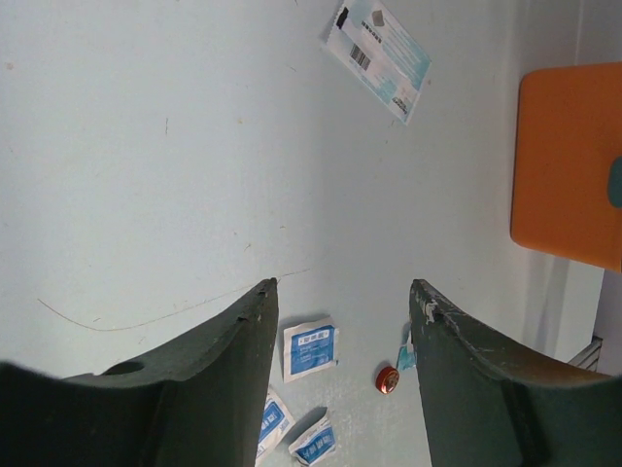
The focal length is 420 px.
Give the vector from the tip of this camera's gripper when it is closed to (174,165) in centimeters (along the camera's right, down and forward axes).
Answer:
(-8.8, -5.7, 9.4)

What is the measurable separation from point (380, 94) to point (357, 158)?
2.09 inches

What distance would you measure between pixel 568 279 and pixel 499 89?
395mm

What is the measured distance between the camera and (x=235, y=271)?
28.0cm

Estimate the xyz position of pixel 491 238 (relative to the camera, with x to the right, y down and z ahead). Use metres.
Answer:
(0.211, 0.006, 0.472)

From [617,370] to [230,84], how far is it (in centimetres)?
97.7

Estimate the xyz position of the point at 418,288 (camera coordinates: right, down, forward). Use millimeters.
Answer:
(34, 18, 131)

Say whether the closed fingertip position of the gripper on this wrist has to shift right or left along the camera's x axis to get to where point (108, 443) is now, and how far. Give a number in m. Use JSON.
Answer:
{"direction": "left", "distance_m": 0.035}

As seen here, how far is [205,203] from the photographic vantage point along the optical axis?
0.847ft

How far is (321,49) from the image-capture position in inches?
11.14

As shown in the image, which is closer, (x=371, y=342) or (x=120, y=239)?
(x=120, y=239)

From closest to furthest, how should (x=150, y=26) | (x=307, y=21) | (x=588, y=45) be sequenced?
(x=150, y=26) < (x=307, y=21) < (x=588, y=45)

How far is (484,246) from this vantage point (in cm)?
46.8

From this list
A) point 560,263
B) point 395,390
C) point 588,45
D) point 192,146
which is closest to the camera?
point 192,146

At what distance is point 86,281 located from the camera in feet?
0.748

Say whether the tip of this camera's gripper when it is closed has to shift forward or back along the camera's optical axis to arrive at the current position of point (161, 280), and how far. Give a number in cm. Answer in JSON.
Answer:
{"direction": "forward", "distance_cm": 10.3}

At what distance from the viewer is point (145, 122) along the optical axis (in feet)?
0.751

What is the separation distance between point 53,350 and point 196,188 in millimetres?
112

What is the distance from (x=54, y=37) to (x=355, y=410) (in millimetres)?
351

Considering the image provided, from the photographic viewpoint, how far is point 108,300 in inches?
9.33

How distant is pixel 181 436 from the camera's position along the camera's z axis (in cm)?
6.4

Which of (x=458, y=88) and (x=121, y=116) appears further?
(x=458, y=88)

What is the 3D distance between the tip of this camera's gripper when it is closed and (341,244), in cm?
18.4

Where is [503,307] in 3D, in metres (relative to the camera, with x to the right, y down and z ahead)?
(0.255, 0.098, 0.530)

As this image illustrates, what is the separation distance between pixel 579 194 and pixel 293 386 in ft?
1.131

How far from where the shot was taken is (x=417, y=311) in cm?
12.5

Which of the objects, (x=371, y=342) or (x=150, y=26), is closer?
(x=150, y=26)
